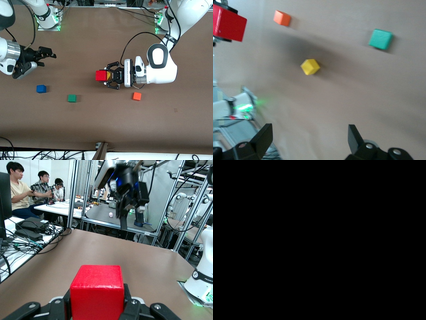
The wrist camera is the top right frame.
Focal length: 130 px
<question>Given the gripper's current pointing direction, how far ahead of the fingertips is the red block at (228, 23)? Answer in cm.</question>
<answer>11.2 cm.</answer>
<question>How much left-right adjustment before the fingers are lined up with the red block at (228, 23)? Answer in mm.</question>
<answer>Left by 172 mm.</answer>
